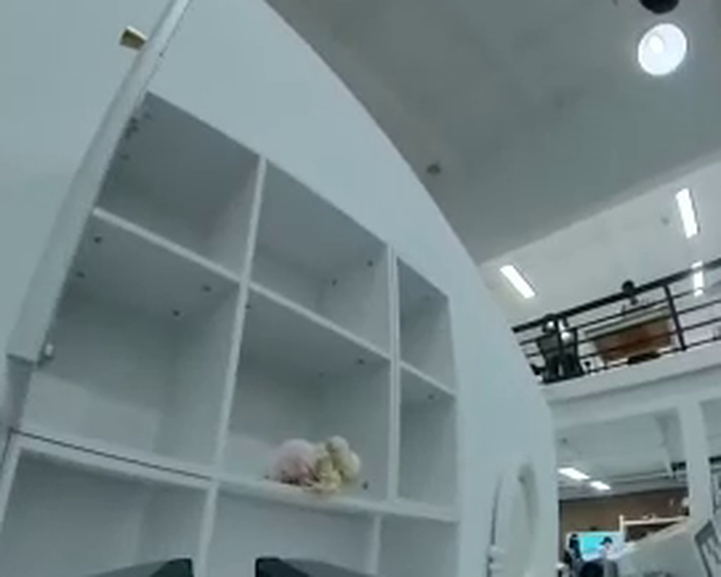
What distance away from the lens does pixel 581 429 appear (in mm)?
4479

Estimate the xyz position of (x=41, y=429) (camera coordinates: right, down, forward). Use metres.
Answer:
(-0.357, 0.153, 0.337)

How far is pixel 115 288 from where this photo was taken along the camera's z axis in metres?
0.65

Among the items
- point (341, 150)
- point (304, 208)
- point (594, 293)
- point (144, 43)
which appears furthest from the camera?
point (594, 293)

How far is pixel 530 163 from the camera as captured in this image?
18.025 feet

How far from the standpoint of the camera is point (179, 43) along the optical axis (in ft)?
3.83

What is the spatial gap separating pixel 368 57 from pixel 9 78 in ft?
15.43

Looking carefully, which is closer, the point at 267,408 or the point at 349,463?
the point at 349,463

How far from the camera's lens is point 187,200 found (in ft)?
2.95

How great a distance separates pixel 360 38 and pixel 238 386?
487.0 centimetres

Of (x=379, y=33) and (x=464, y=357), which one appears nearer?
(x=464, y=357)

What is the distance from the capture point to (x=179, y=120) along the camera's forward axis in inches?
29.00

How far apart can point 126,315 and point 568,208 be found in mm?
6218

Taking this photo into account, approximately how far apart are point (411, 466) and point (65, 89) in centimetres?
132.0

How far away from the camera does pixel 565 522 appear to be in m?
6.32

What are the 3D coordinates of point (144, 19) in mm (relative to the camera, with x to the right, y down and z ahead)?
(-621, -919, 1101)

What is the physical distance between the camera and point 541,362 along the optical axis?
512.7cm

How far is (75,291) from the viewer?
633mm

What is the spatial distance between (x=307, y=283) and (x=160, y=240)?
23.99 inches

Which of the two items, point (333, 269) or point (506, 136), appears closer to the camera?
point (333, 269)

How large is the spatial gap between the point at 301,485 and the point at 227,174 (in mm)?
664

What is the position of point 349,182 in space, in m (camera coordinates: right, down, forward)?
(-0.032, -0.409, 1.587)

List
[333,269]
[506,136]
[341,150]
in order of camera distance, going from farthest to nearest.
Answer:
[506,136] > [341,150] > [333,269]
